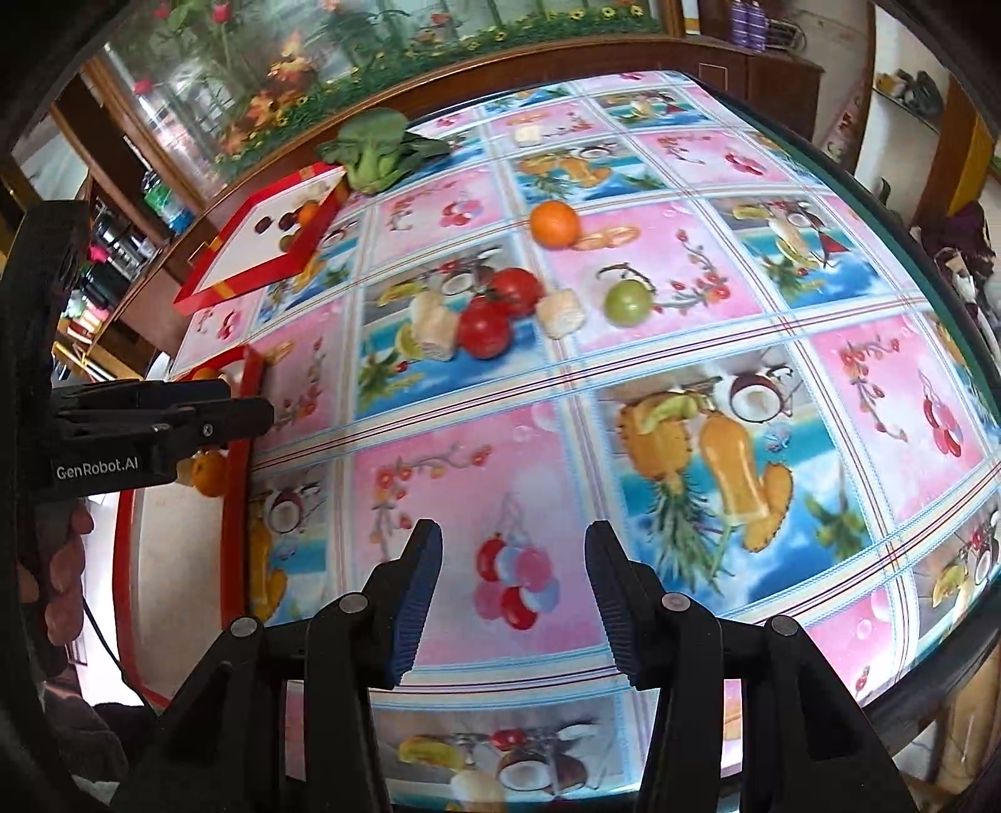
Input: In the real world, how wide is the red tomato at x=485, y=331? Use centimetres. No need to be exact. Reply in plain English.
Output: About 3cm across.
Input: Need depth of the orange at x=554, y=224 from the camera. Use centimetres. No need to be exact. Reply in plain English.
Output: Depth: 23cm.
